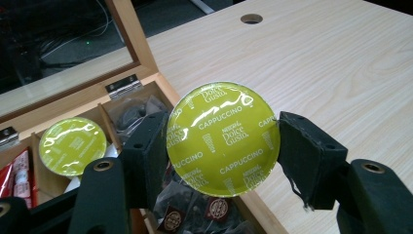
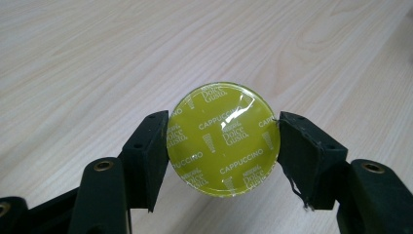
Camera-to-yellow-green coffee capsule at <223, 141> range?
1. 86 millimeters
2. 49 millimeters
1
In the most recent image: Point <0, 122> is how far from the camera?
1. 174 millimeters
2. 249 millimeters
1
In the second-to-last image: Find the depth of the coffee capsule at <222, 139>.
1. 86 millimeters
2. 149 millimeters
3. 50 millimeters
1
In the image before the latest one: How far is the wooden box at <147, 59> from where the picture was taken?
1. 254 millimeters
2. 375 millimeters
1
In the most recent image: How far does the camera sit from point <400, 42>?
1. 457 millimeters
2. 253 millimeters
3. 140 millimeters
2
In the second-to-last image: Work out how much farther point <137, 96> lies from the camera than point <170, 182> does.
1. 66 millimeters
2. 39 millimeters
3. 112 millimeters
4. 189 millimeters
1
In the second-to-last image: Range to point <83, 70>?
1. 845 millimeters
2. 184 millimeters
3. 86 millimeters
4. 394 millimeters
4
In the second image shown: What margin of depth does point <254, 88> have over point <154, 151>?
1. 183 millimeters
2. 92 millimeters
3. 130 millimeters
3
